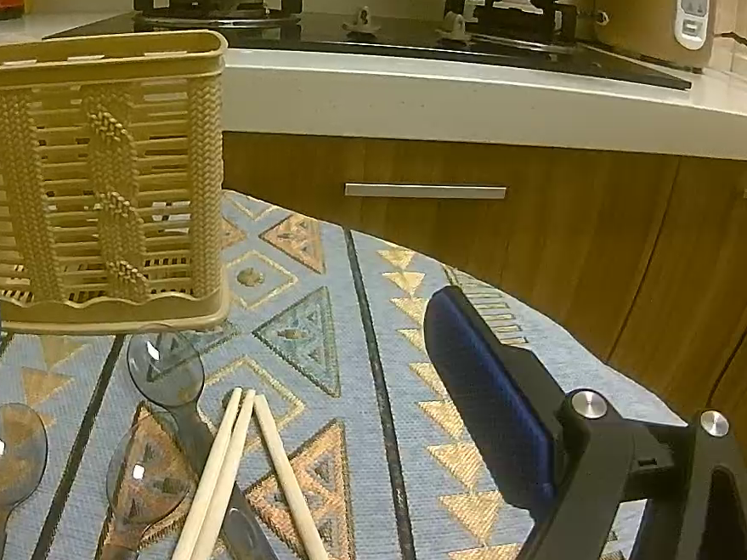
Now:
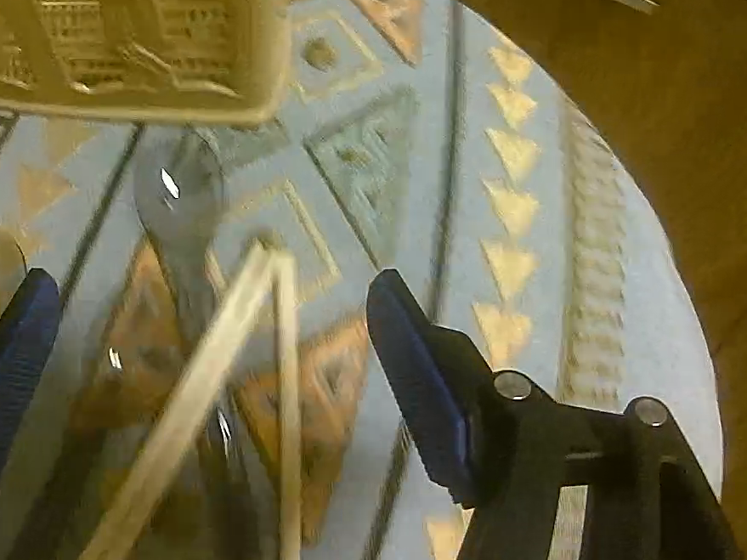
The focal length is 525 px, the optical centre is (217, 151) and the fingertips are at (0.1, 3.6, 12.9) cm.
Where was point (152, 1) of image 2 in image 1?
[137, 221]
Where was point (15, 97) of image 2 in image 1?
[9, 317]
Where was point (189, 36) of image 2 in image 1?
[161, 252]
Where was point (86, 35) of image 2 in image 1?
[81, 254]
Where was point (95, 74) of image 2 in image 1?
[83, 289]
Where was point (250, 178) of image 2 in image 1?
[216, 358]
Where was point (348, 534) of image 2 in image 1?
out of view
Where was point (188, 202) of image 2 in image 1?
[171, 378]
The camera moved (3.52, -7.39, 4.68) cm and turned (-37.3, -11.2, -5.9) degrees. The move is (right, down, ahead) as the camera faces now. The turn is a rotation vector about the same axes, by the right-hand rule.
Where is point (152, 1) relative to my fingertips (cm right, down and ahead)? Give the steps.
Same point in image 1: (137, 221)
Lens distortion: small
Without the rotation = (137, 221) rotated by (37.3, 11.2, 5.9) degrees = (252, -152)
Shift in y = -152 − 1 = -153 px
Pixels from centre = -152 − 151 = -303 px
Depth = (focal length × move down − pixels from centre × move ahead) / shift = (525 × (-7.39) − (-303) × 4.68) / (-153) = (-3879.75 − (-1418.04)) / (-153) = -2461.71 / (-153) = 16.1 cm
Right of the camera ≈ -2.0 cm
Down from the camera ≈ -4.8 cm
Offset = (right, down, depth) − fingertips = (-2.0, -4.8, 16.1) − (0.1, 3.6, 12.9) = (-2.1, -8.4, 3.2) cm
Is that point where the fingertips would close? no
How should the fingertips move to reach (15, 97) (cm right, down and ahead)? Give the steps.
Same point in image 1: (9, 317)
Lens distortion: too large to triangulate
Depth by eye ≈ 22.8 cm
Right of the camera ≈ -9.3 cm
Down from the camera ≈ -2.5 cm
Offset = (right, down, depth) − fingertips = (-9.3, -2.5, 22.8) − (0.1, 3.6, 12.9) = (-9.4, -6.1, 9.9) cm
Is that point where the fingertips would close? no
